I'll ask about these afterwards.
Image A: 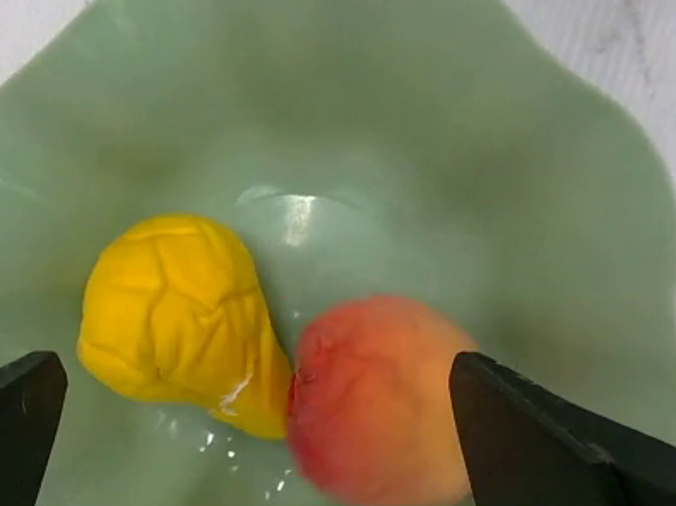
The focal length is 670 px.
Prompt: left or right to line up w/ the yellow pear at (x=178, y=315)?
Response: left

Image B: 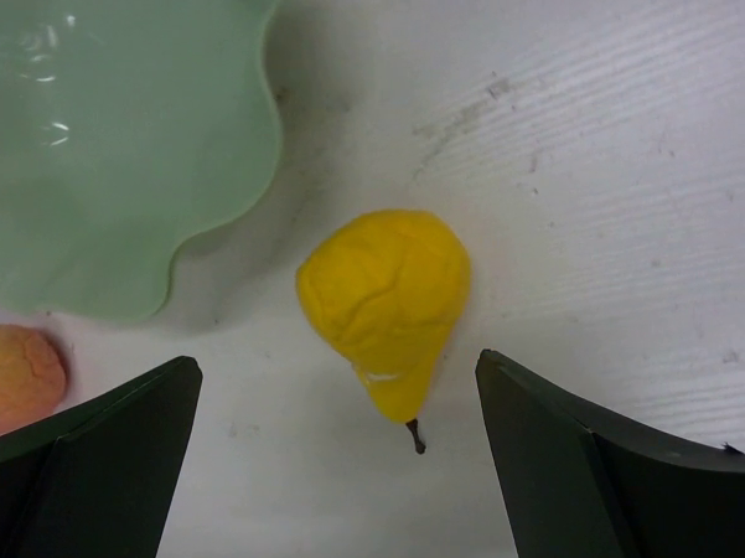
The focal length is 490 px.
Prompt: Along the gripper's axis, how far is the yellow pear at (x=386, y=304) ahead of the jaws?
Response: 25 mm

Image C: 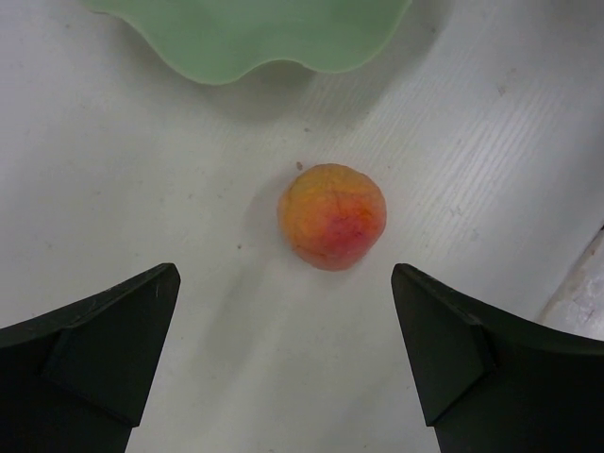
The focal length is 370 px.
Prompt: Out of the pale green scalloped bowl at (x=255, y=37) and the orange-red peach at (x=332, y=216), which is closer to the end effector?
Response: the orange-red peach

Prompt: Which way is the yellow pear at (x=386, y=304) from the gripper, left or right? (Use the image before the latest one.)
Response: right

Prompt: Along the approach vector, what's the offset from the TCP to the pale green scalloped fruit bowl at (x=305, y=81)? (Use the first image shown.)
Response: 106 mm

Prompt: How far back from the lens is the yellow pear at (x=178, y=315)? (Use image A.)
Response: 199 mm

